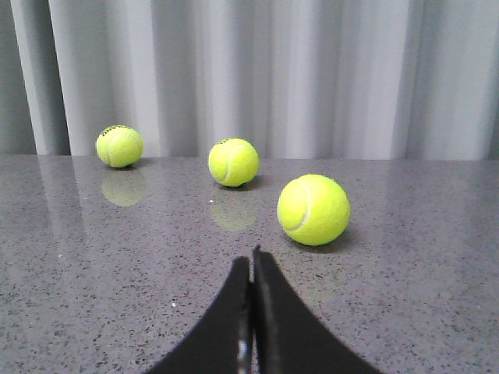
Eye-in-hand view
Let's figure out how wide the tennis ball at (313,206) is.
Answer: 6.5 centimeters wide.
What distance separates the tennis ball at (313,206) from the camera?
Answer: The tennis ball at (313,206) sits about 33.6 centimeters away.
